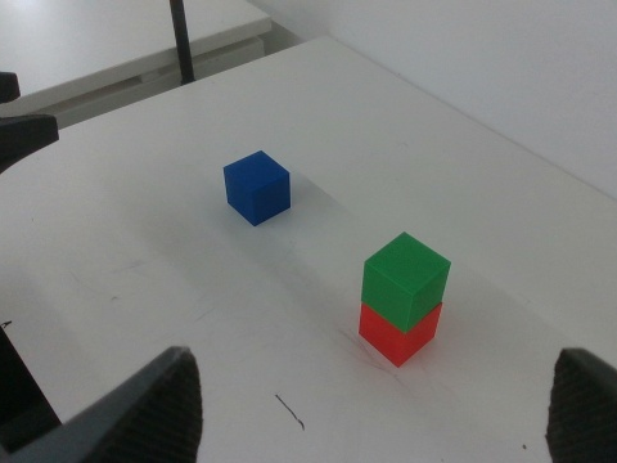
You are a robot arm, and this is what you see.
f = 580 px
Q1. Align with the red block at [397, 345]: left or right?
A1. right

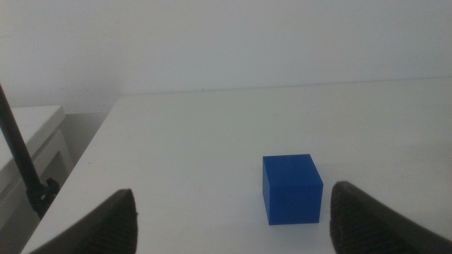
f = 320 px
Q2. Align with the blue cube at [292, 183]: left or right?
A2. right

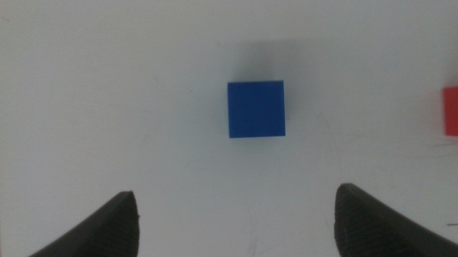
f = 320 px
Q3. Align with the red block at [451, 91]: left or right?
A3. right

